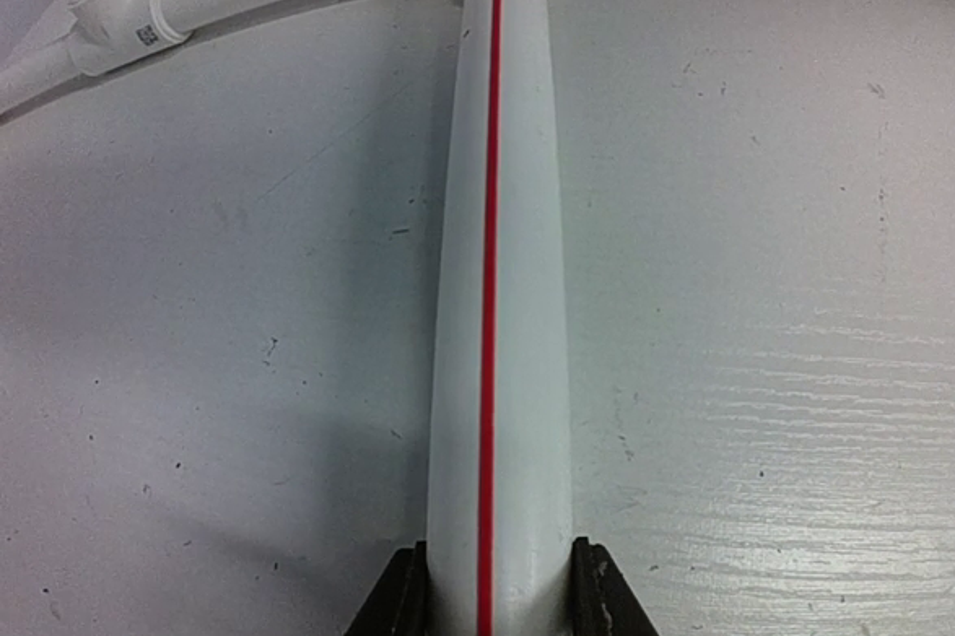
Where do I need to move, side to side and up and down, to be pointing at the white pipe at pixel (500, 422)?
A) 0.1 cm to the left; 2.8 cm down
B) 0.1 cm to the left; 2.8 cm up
B
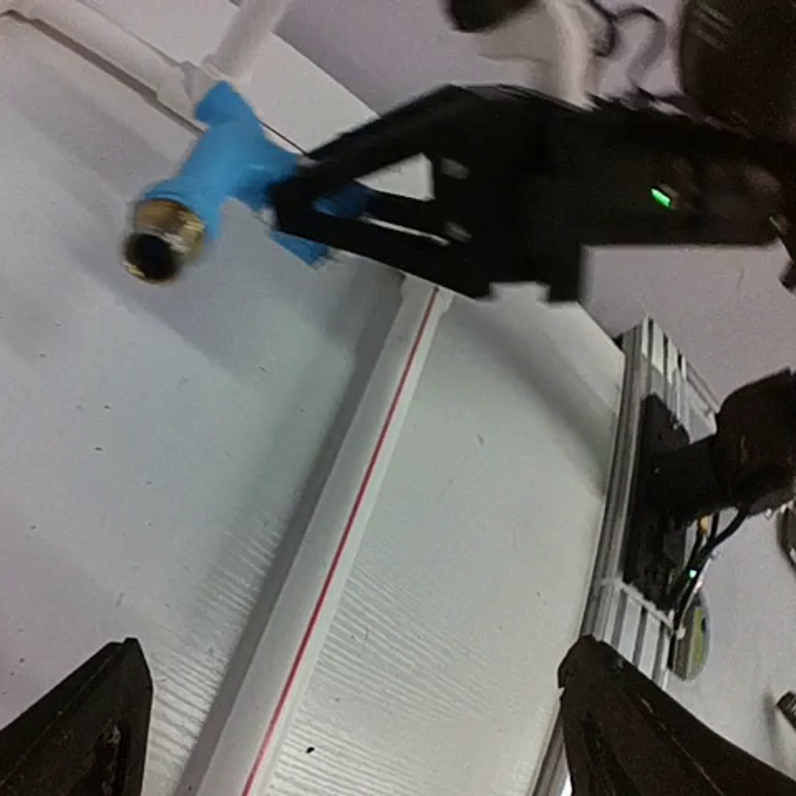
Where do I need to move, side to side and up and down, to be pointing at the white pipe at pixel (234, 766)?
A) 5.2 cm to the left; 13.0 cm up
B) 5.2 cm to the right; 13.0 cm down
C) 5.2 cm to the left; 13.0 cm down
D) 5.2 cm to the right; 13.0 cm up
C
